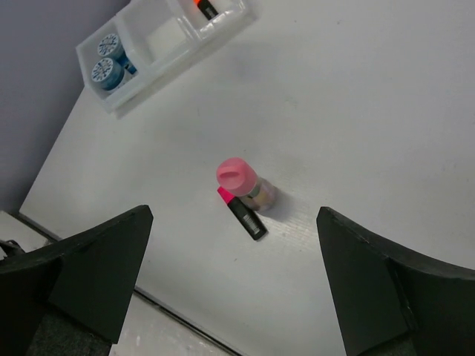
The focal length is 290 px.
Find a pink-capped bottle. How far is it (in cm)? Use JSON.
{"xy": [236, 176], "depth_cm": 34.0}
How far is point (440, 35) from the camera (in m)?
0.430
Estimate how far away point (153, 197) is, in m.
0.536
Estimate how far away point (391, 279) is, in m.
0.075
